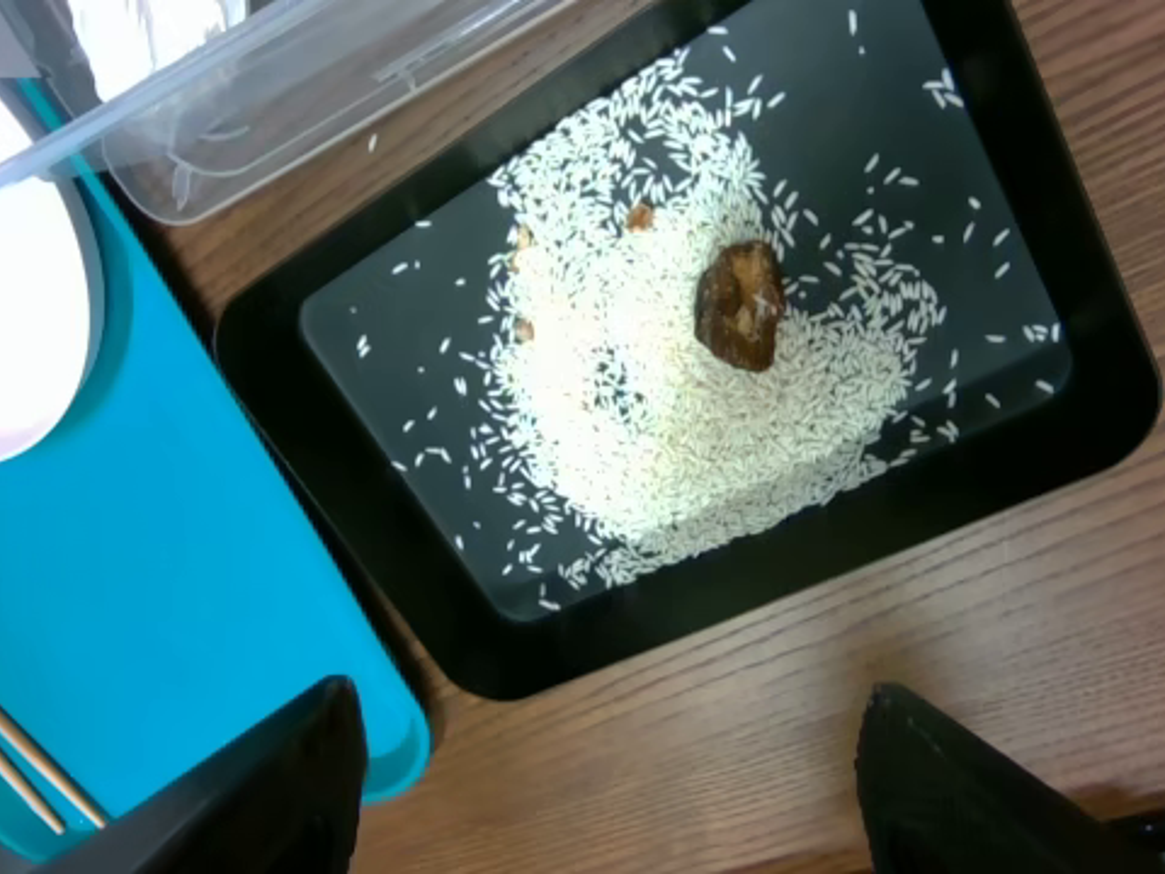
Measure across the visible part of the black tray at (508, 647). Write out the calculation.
True span ~ 27.6 cm
Edge pixels: (292, 472), (1070, 161)
Span in pixels = sqrt((1070 - 292)**2 + (472 - 161)**2) = 838 px
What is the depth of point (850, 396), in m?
0.286
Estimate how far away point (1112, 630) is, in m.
0.305
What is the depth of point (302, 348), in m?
0.312
